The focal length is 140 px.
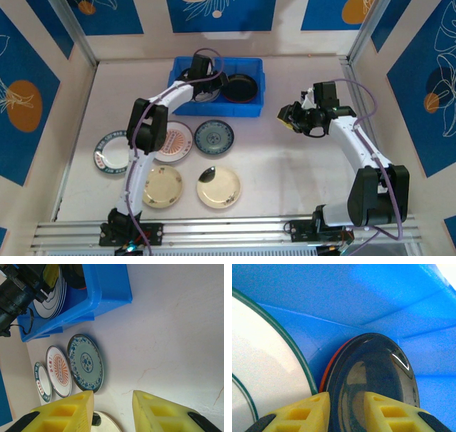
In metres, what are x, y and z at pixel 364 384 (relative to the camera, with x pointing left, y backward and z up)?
(-0.020, -0.136, -0.036)

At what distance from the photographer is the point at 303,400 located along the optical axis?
7.8 cm

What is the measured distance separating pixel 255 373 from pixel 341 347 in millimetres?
69

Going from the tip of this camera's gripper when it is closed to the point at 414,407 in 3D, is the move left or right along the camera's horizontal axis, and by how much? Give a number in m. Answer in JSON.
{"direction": "right", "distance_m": 0.033}

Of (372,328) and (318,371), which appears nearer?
(318,371)

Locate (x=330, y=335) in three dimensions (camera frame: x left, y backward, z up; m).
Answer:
(0.014, -0.137, 0.013)

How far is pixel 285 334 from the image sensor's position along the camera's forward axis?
8.4cm

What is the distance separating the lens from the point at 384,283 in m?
0.087

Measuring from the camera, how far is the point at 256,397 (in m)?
0.073

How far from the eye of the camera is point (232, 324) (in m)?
0.068

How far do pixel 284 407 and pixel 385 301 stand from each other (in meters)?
0.100

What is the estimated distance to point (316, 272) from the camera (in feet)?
0.252

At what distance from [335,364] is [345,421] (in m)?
0.050

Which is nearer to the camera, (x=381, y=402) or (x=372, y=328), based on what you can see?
(x=381, y=402)

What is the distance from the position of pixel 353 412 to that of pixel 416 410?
0.223 ft

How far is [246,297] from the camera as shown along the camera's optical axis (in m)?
0.074

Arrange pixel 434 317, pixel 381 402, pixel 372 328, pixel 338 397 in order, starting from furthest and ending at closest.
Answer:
pixel 372 328 > pixel 434 317 > pixel 338 397 > pixel 381 402

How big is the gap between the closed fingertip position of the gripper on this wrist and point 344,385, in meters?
0.027

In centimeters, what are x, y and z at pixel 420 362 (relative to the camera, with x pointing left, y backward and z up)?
(-10.7, -19.3, -2.1)

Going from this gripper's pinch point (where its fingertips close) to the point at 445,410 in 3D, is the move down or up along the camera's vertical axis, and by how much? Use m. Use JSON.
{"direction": "down", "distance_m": 0.044}

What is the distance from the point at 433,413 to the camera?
0.180 meters

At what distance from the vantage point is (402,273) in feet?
0.262

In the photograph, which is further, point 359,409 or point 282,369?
point 359,409

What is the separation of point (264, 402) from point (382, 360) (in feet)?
0.393

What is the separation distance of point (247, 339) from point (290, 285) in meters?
0.041

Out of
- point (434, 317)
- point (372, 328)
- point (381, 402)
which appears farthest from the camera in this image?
point (372, 328)

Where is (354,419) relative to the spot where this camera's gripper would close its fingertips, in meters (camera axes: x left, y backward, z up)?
(-0.008, -0.027, -0.029)
